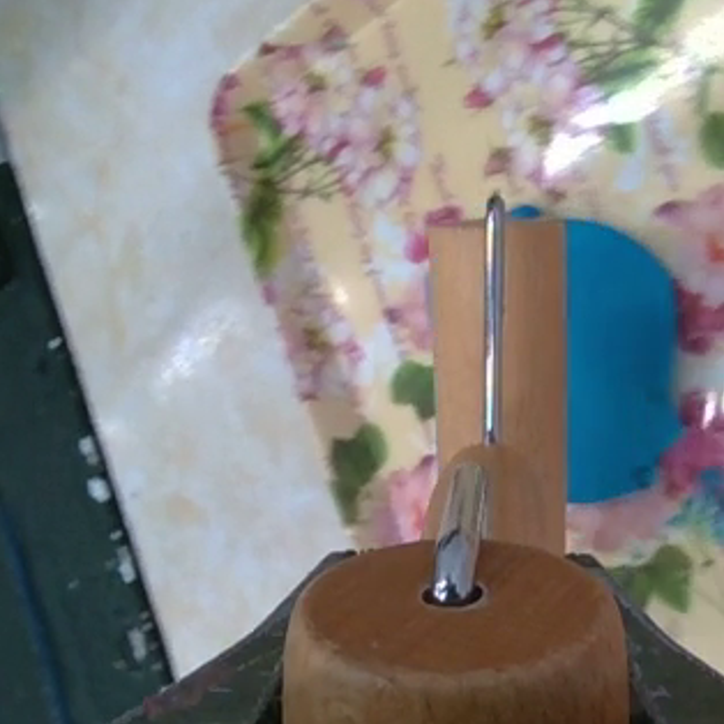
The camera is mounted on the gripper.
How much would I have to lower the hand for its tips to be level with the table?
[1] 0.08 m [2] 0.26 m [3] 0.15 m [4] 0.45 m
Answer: [3] 0.15 m
